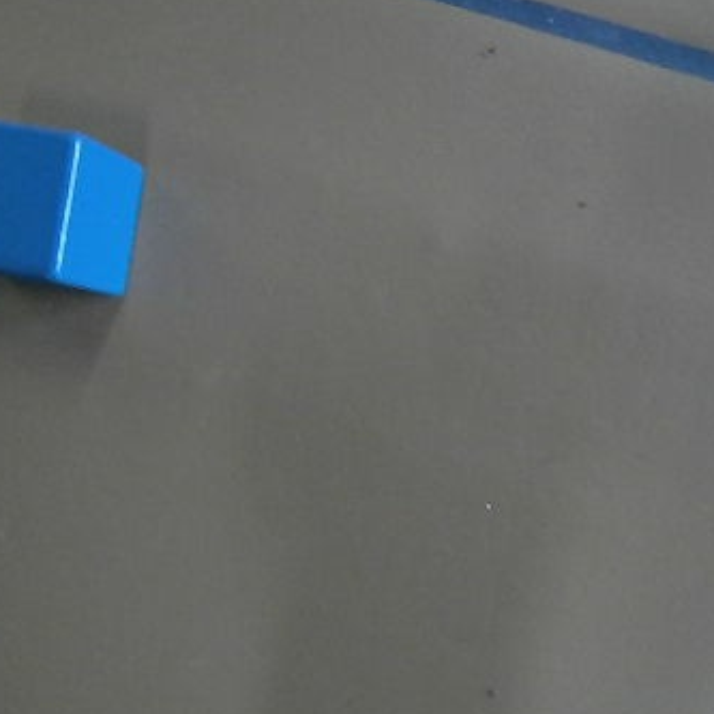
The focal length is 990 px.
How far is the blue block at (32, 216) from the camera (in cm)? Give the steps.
True span ≈ 4.9 cm
Opposite edges: (22, 275), (47, 129)
Apparent span = √((47 − 22)² + (275 − 129)²) = 148 px
Distance = focal length × true span / apparent span = 990 × 4.9 / 148 = 32.8 cm
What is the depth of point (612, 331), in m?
0.354
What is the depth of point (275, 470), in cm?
36.7
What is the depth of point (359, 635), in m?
0.362
